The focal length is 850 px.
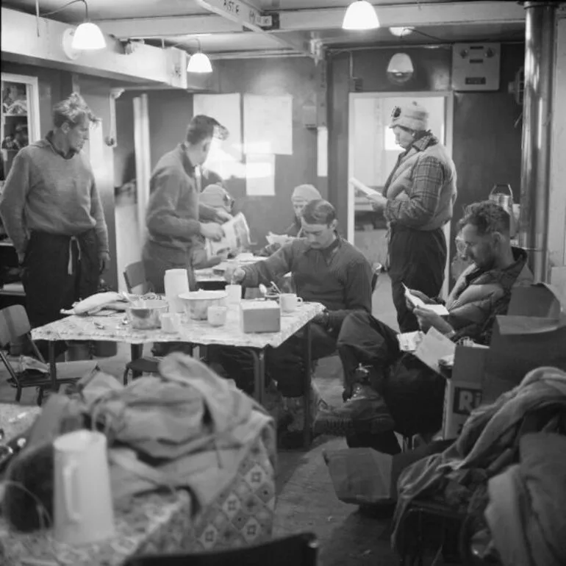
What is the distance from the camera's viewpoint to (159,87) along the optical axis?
25.9 feet

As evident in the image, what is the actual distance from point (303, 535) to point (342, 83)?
289 inches

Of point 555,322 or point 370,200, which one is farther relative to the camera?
point 370,200

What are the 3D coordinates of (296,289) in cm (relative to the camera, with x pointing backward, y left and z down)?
(-502, -8, 4)

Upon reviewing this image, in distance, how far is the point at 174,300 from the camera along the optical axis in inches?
169

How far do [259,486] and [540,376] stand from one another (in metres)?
0.93

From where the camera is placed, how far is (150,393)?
2.16 m

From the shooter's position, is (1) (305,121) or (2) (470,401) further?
(1) (305,121)

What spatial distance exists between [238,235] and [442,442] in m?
3.79

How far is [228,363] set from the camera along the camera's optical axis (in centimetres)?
472

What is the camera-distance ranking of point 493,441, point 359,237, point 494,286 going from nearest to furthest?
point 493,441, point 494,286, point 359,237

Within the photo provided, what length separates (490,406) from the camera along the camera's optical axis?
8.90ft

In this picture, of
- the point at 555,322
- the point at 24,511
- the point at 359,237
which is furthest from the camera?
the point at 359,237

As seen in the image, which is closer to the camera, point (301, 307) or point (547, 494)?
point (547, 494)

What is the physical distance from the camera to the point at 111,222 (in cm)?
720

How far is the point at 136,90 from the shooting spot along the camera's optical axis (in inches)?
346

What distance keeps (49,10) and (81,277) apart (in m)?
1.93

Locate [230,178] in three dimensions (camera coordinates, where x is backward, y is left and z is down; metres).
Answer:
(-9.04, 0.56, -1.12)

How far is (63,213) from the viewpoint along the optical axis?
18.3ft

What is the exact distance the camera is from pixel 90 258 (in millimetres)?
5758

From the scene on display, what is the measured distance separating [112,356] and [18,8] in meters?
2.65

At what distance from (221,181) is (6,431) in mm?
6308

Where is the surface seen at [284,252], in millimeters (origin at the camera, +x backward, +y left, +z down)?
(-5012, -7, -181)
